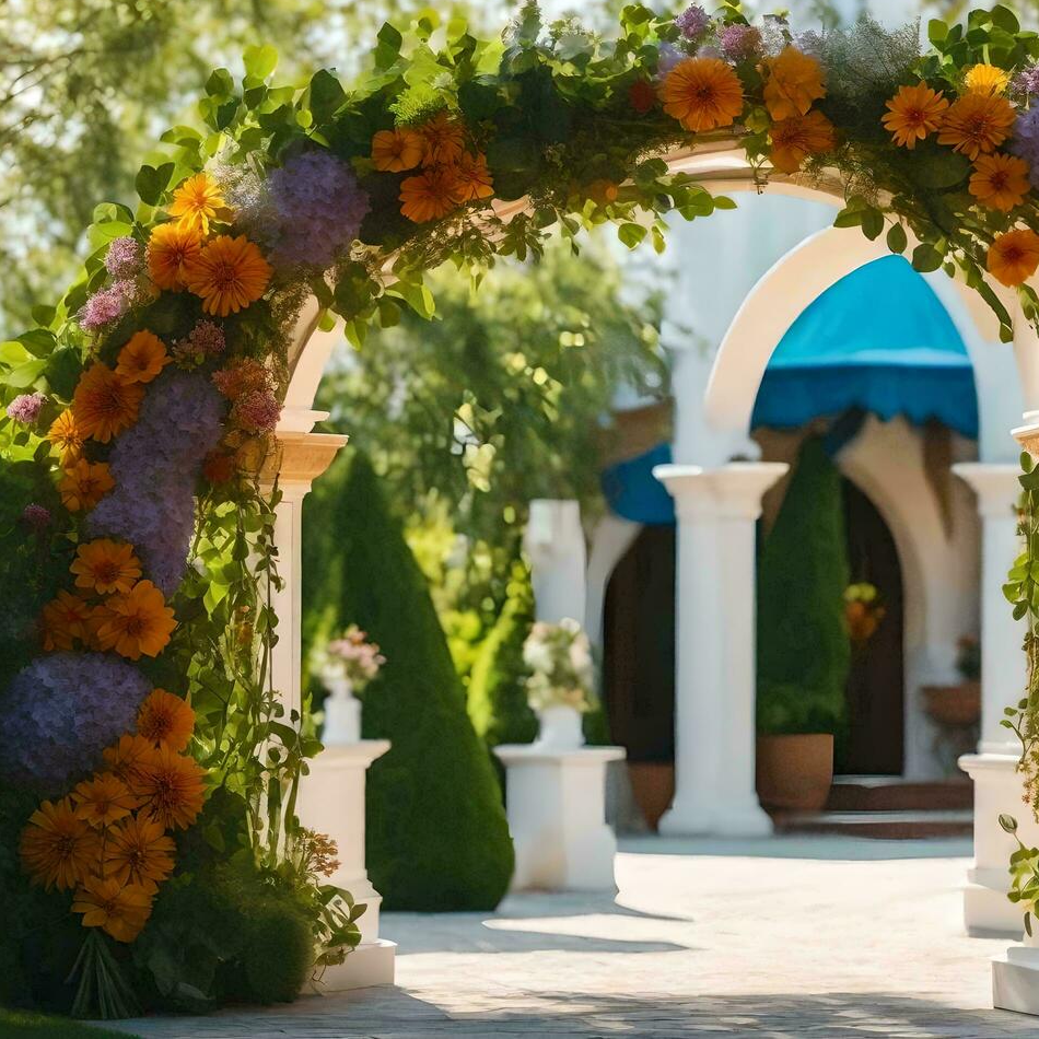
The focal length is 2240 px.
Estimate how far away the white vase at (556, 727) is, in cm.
1232.0
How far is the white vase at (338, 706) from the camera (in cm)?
1089.8
